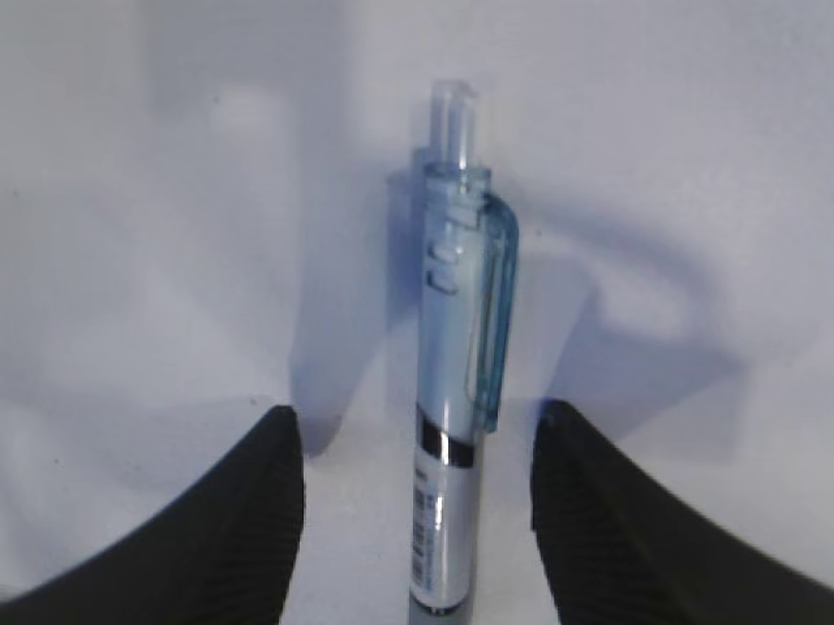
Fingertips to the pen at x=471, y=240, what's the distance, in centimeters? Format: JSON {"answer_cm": 4.0}
